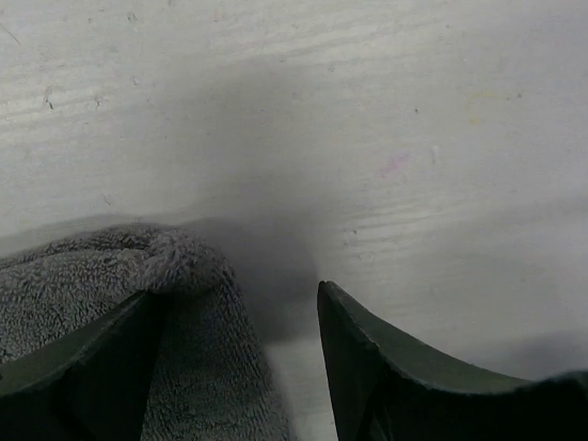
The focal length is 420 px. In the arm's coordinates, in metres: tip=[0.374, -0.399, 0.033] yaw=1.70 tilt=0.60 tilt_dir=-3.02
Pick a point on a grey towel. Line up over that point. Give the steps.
Grey towel: pixel (216, 416)
Spot straight below the gripper: (241, 281)
Gap right in the image ~ -0.010 m
Gap up in the image ~ -0.055 m
Image right, in the arm's axes = (cos(yaw), sin(yaw)) = (cos(1.70), sin(1.70)) = (-0.129, 0.992)
Image up, in the arm's axes = (-sin(yaw), cos(yaw)) = (-0.992, -0.129)
Move = gap right * image right + gap up * image up = -0.010 * (-0.129, 0.992) + (-0.055) * (-0.992, -0.129) = (0.056, -0.003) m
Goal = tip + move = (0.374, -0.399) + (0.056, -0.003) = (0.430, -0.402) m
Length of the move = sqrt(0.056**2 + (-0.003)**2) = 0.056 m
Lined up before the move (within 0.02 m)? 0.056 >= 0.02, so no
